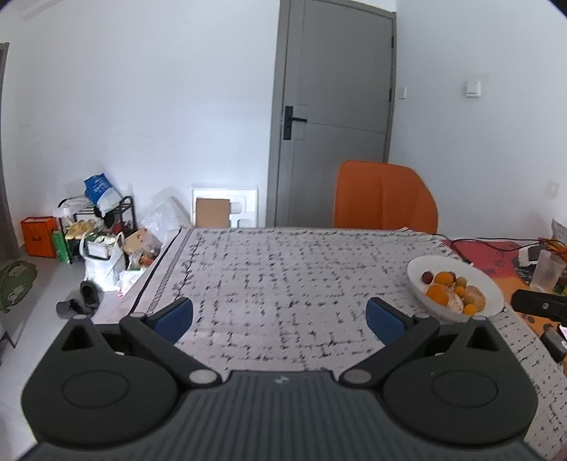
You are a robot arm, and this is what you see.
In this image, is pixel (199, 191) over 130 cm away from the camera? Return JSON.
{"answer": true}
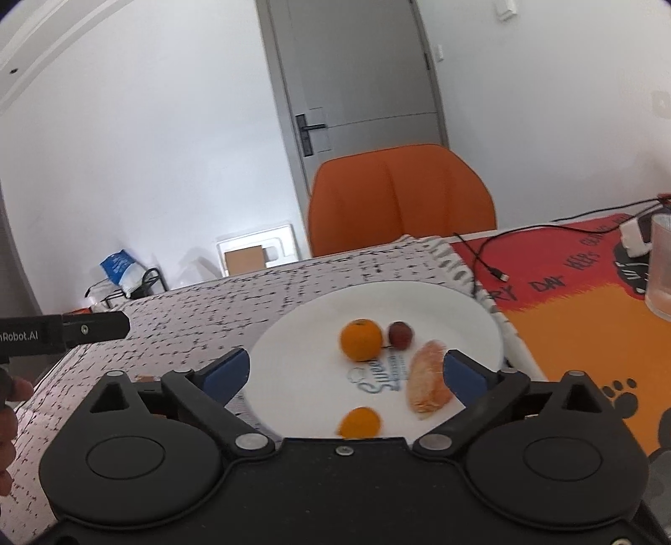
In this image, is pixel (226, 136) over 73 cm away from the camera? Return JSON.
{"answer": true}
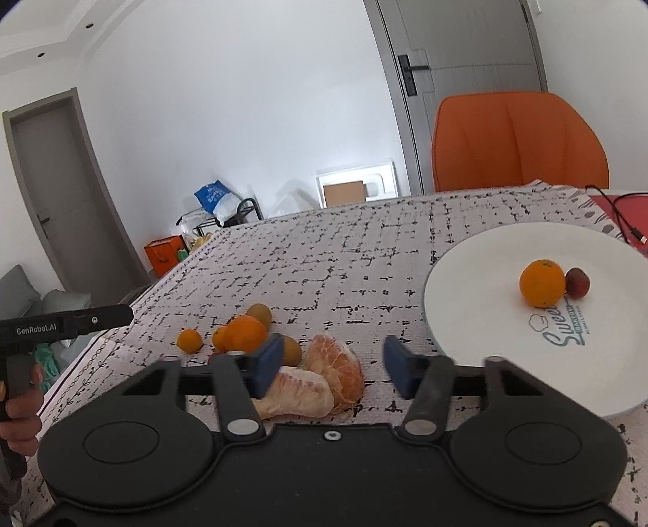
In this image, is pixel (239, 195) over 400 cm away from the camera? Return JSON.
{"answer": false}
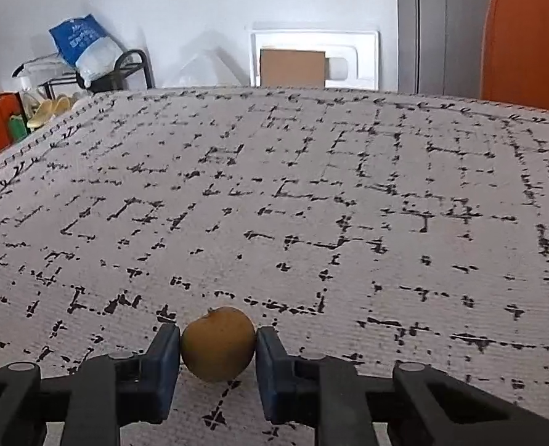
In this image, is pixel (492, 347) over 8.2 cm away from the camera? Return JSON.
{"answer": true}
